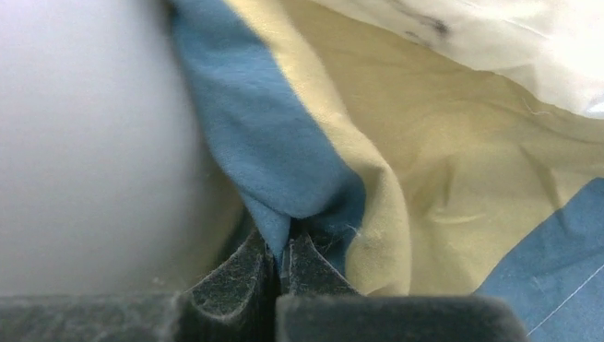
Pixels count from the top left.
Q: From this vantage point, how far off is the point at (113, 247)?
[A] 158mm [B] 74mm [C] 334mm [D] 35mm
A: A
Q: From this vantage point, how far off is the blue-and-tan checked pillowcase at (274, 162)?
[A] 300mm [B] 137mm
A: B
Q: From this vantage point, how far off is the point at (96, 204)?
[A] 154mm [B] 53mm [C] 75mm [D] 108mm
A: A
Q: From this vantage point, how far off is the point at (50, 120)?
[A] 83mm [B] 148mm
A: B
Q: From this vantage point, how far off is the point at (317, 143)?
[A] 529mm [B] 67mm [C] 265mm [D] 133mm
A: D
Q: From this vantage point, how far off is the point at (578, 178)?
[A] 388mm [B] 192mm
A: B
